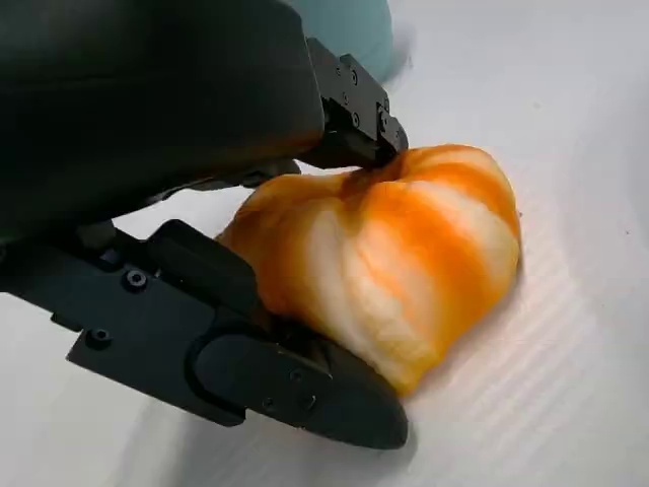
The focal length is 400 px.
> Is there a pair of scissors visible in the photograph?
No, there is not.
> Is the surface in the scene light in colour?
Yes, the surface is white or very pale.
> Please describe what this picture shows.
A black robotic gripper is positioned around an orange-and-white striped object resembling a bread roll on a white surface, with part of a pale teal object visible at the top.
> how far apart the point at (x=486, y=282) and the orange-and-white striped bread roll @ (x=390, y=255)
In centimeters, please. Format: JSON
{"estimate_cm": 2.8}
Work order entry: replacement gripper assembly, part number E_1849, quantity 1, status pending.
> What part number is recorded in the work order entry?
The recorded part number is E_1849.
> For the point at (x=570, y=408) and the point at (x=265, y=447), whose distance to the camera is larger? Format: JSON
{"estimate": "point at (x=265, y=447)"}
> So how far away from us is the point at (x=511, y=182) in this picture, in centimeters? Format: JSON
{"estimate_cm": 14.3}
